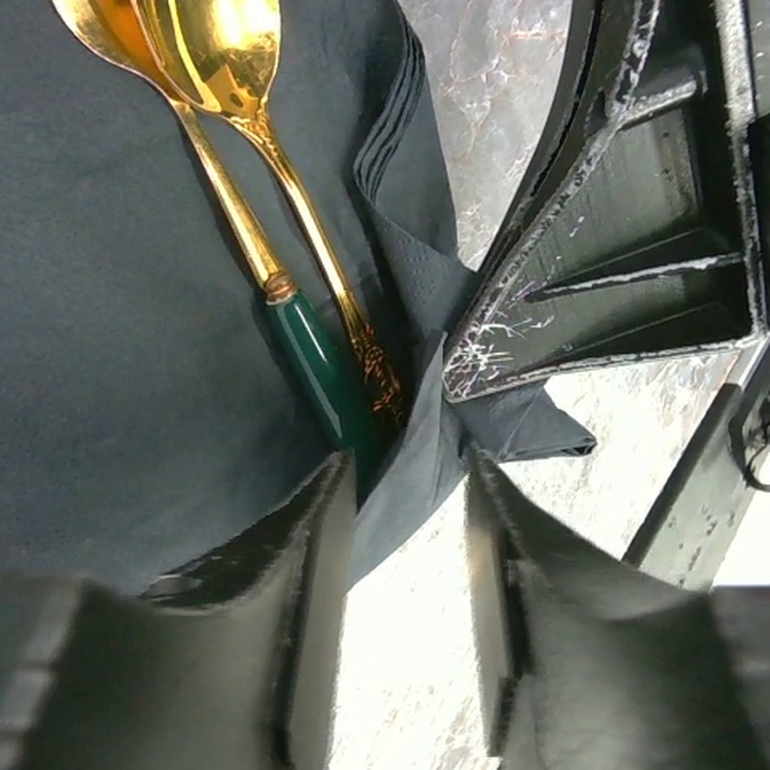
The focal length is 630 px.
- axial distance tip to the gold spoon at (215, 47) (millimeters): 51
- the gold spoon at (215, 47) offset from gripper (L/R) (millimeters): left: 38
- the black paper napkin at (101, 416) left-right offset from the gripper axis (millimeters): left: 65
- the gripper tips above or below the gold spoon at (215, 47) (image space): below
